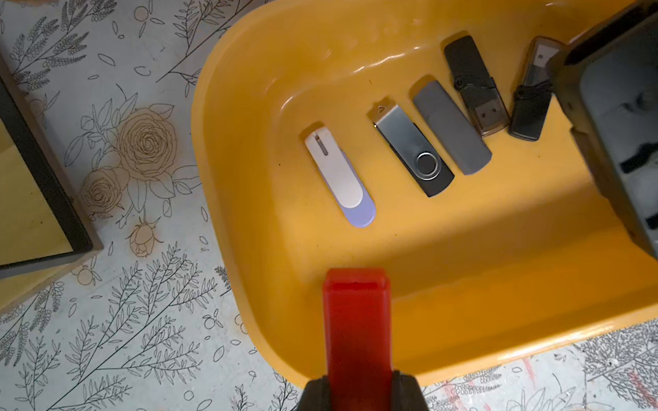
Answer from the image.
- what depth is the red usb flash drive at pixel x=355, y=334 at
- 0.077 metres.
- Quick sanity check: the surface at x=398, y=46 more than 0.4 metres out from the camera? Yes or no?
- No.
- Range to the surface at x=567, y=410?
- 0.196 metres.
- So how far away from us is the surface at x=628, y=100 in this picture?
- 0.092 metres.
- What's the camera depth reading for the surface at x=595, y=395?
- 0.194 metres.
- How far are the surface at x=567, y=410 and the red usb flash drive at pixel x=355, y=334 from each other?
- 0.200 metres.
- Could you estimate how far the surface at x=337, y=140 is from the camera?
- 0.205 metres.
- Could you estimate how far the surface at x=471, y=208 is from the camera?
- 0.196 metres.
